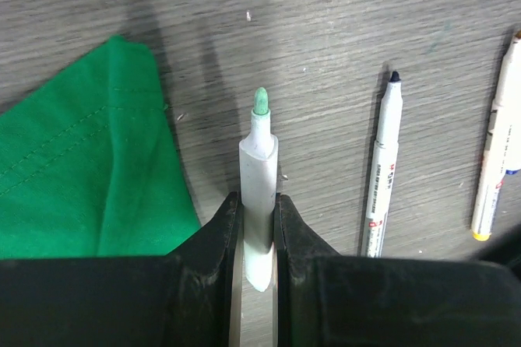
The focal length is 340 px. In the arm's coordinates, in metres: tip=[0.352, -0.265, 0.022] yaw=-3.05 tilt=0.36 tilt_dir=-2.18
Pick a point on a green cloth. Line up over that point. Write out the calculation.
Green cloth: pixel (59, 185)
Going straight down, the gripper lands at: (252, 196)
Error right in the image ≈ -0.071 m
Error up in the image ≈ 0.026 m
Image right, in the arm's axes = (cos(yaw), sin(yaw)) = (cos(-3.05), sin(-3.05)) = (-0.996, -0.091)
Image up, in the arm's axes = (-sin(yaw), cos(yaw)) = (0.091, -0.996)
Move = error right × image right + error up × image up = -0.071 × (-0.996, -0.091) + 0.026 × (0.091, -0.996) = (0.073, -0.019) m
New position = tip + move = (0.352, -0.265) + (0.073, -0.019) = (0.425, -0.284) m
Distance to move = √(0.073² + (-0.019)²) = 0.075 m
Lined up already (within 0.02 m)? 0.075 ≥ 0.02, so no
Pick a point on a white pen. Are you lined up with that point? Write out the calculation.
White pen: pixel (515, 59)
Going straight down, the gripper lands at: (252, 196)
Error right in the image ≈ 0.103 m
Error up in the image ≈ 0.059 m
Image right, in the arm's axes = (cos(yaw), sin(yaw)) = (cos(-3.05), sin(-3.05)) = (-0.996, -0.091)
Image up, in the arm's axes = (-sin(yaw), cos(yaw)) = (0.091, -0.996)
Move = error right × image right + error up × image up = 0.103 × (-0.996, -0.091) + 0.059 × (0.091, -0.996) = (-0.097, -0.068) m
New position = tip + move = (0.352, -0.265) + (-0.097, -0.068) = (0.255, -0.333) m
Distance to move = √((-0.097)² + (-0.068)²) = 0.118 m
Lined up (within 0.02 m)? 0.118 ≥ 0.02, so no
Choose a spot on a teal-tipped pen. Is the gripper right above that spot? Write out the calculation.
Teal-tipped pen: pixel (261, 103)
Going straight down, the gripper lands at: (252, 196)
Error right in the image ≈ 0.001 m
Error up in the image ≈ 0.051 m
Image right, in the arm's axes = (cos(yaw), sin(yaw)) = (cos(-3.05), sin(-3.05)) = (-0.996, -0.091)
Image up, in the arm's axes = (-sin(yaw), cos(yaw)) = (0.091, -0.996)
Move = error right × image right + error up × image up = 0.001 × (-0.996, -0.091) + 0.051 × (0.091, -0.996) = (0.004, -0.051) m
New position = tip + move = (0.352, -0.265) + (0.004, -0.051) = (0.356, -0.316) m
Distance to move = √(0.004² + (-0.051)²) = 0.051 m
Lined up (within 0.02 m)? 0.051 ≥ 0.02, so no
